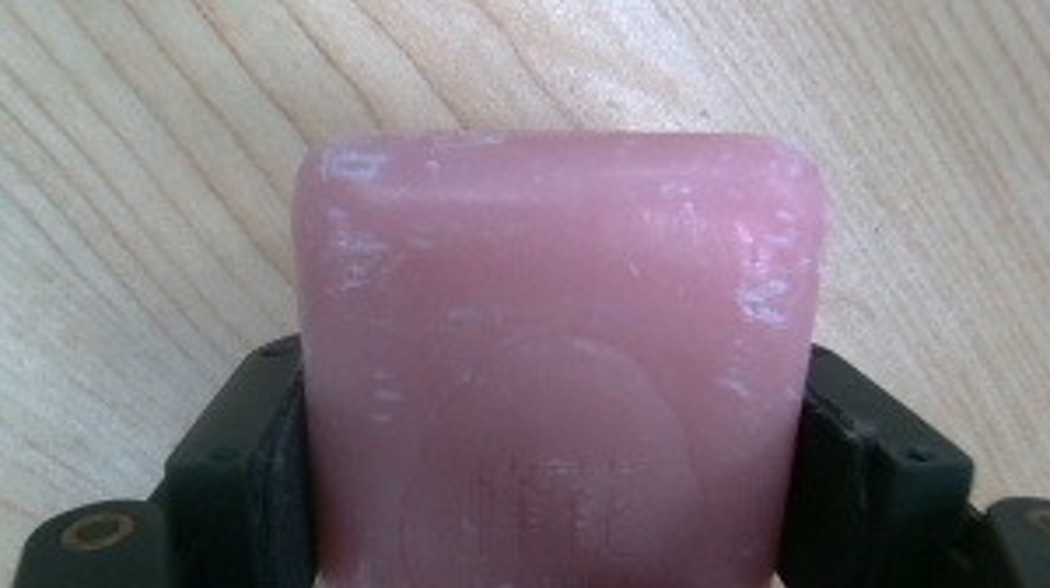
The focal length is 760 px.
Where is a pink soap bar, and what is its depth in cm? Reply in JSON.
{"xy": [558, 281], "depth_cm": 6.9}
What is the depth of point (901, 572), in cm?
6.9
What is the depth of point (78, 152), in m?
0.103
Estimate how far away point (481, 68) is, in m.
0.102
